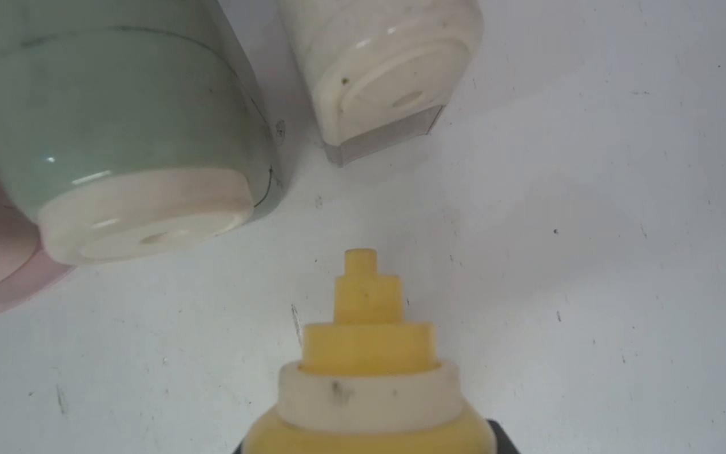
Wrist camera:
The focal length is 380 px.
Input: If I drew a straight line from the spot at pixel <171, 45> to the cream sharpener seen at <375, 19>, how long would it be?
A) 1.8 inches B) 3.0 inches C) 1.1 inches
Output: A
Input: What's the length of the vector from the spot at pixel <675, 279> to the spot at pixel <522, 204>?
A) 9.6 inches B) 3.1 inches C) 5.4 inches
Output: B
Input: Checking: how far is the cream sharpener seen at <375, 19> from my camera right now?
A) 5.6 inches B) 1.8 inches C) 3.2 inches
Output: C
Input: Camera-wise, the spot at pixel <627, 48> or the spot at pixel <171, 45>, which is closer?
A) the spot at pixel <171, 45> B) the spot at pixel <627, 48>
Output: A
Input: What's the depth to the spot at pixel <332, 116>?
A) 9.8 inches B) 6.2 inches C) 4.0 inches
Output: C
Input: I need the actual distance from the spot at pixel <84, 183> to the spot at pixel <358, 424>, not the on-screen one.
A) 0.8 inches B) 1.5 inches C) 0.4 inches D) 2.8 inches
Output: D
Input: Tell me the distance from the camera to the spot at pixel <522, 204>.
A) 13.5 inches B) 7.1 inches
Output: B
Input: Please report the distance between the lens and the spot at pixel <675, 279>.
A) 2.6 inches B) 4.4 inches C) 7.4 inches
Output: C
